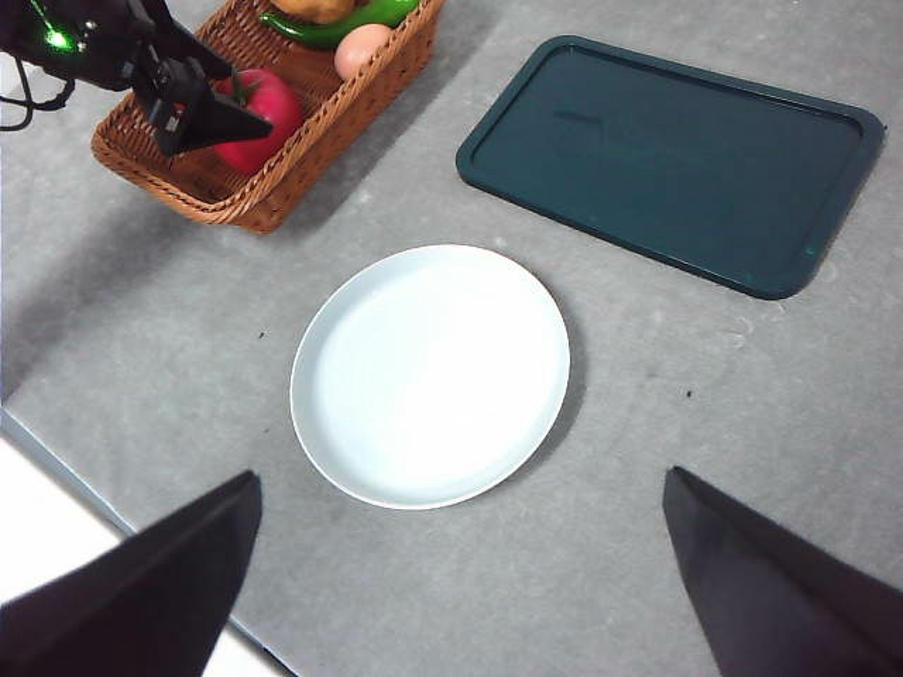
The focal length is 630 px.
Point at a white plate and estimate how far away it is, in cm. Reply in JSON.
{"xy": [431, 373], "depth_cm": 42.0}
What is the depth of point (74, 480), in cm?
45.5
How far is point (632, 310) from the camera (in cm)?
41.1
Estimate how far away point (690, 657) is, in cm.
31.8
